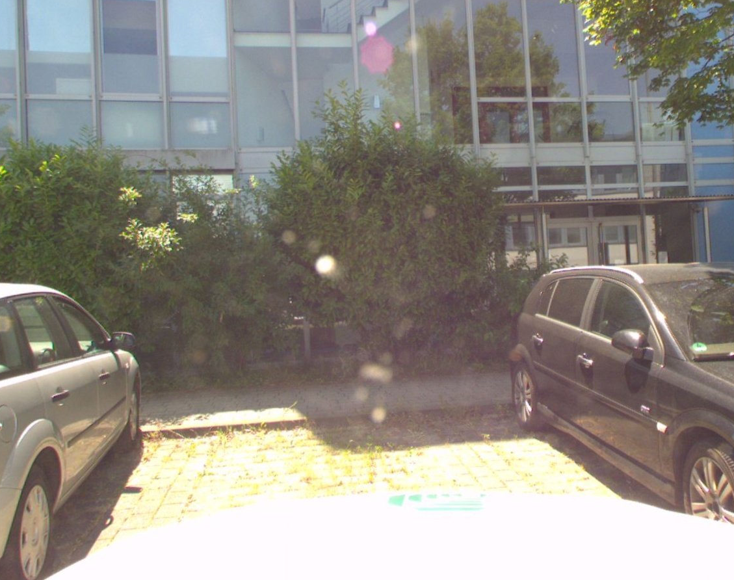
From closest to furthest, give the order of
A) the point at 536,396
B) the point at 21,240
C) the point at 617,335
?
the point at 617,335, the point at 536,396, the point at 21,240

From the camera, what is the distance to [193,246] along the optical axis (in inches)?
327

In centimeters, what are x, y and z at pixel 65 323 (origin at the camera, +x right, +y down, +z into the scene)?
(-187, 20, 422)

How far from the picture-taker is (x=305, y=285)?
870cm

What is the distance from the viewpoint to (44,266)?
25.8 feet

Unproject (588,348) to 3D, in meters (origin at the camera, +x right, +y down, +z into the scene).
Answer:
(1.57, 0.41, 4.31)

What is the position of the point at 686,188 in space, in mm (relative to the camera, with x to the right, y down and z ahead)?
(7139, -2211, 13233)

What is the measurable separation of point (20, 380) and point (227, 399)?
436cm

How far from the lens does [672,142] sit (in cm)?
1304

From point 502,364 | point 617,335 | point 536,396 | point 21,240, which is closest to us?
point 617,335

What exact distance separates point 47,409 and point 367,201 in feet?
17.9

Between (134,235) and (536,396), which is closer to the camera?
(536,396)

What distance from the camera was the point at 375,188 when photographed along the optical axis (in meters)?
8.61

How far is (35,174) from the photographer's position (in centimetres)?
815

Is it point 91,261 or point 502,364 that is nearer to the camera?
point 91,261

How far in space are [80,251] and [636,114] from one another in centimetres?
1098

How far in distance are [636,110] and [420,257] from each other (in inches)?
298

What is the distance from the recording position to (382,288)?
8477 mm

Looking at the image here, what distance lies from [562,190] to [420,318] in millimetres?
5699

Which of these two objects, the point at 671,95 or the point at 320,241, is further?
the point at 320,241

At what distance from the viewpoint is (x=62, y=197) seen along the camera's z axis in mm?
8065

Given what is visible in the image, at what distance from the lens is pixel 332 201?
820cm

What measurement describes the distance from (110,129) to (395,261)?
6758 mm
